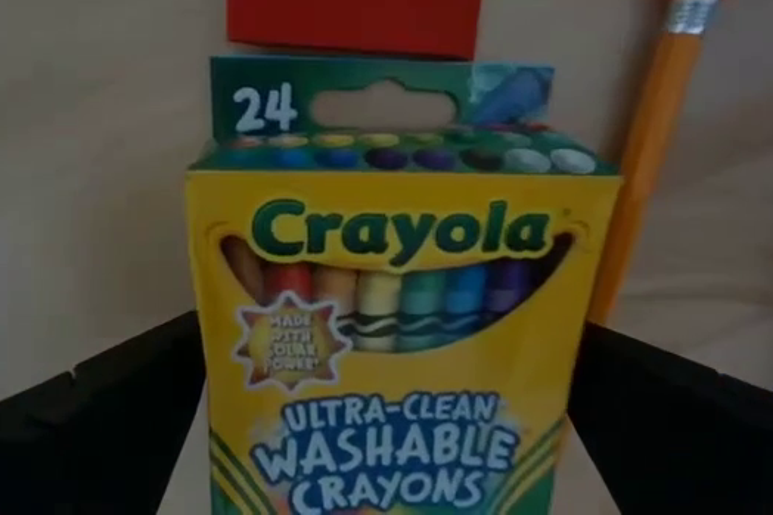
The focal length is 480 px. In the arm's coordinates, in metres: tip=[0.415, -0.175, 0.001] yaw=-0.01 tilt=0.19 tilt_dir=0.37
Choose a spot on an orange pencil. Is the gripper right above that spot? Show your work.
Orange pencil: pixel (670, 67)
Where the gripper would land: (385, 337)
Gap right in the image ~ 0.057 m
Gap up in the image ~ 0.059 m
Image right, in the arm's axes = (cos(yaw), sin(yaw)) = (cos(-0.01), sin(-0.01)) = (1.000, -0.010)
Image up, in the arm's axes = (-sin(yaw), cos(yaw)) = (0.010, 1.000)
Move = gap right * image right + gap up * image up = 0.057 * (1.000, -0.010) + 0.059 * (0.010, 1.000) = (0.058, 0.058) m
Target = tip + move = (0.415, -0.175) + (0.058, 0.058) = (0.473, -0.117) m
Distance to move = sqrt(0.058**2 + 0.058**2) = 0.082 m
Lined up (within 0.02 m)? 0.082 >= 0.02, so no
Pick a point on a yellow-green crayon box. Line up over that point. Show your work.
Yellow-green crayon box: pixel (394, 247)
Where the gripper would land: (385, 337)
Gap right in the image ~ -0.005 m
Gap up in the image ~ 0.028 m
Image right, in the arm's axes = (cos(yaw), sin(yaw)) = (cos(-0.01), sin(-0.01)) = (1.000, -0.010)
Image up, in the arm's axes = (-sin(yaw), cos(yaw)) = (0.010, 1.000)
Move = gap right * image right + gap up * image up = -0.005 * (1.000, -0.010) + 0.028 * (0.010, 1.000) = (-0.005, 0.028) m
Target = tip + move = (0.415, -0.175) + (-0.005, 0.028) = (0.410, -0.147) m
Distance to move = sqrt((-0.005)**2 + 0.028**2) = 0.028 m
Lined up to begin with (within 0.02 m)? 0.028 >= 0.02, so no
